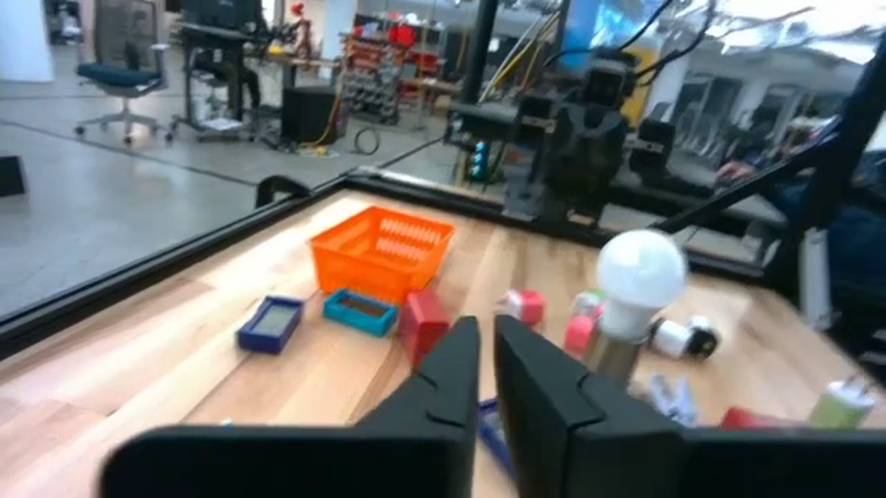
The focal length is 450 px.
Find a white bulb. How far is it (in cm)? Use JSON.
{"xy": [641, 262], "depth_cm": 29.5}
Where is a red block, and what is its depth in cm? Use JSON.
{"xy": [422, 327], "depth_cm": 35.7}
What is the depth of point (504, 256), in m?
0.64
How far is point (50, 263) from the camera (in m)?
1.92
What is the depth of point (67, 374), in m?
0.30
